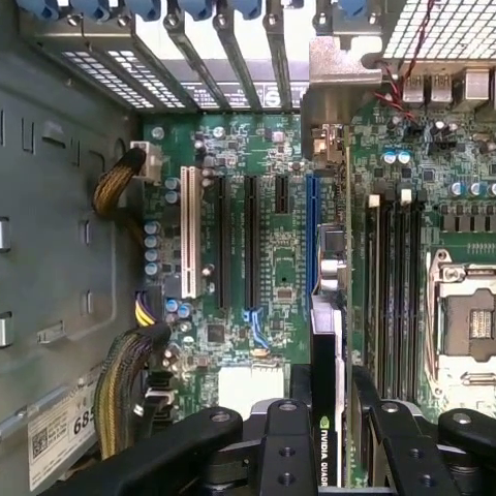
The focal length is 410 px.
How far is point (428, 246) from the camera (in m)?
0.276
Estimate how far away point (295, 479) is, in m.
0.078
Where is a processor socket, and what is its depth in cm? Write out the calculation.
Position in the image: (481, 336)
Edges: (480, 392), (482, 264)
Size in pixels = √((482 − 480)² + (392 − 264)²) = 128 px
Physical size ≈ 8.8 cm
Depth = focal length × physical size ÷ size in pixels = 410 × 8.8 ÷ 128 = 28.2 cm
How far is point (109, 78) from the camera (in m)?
0.209
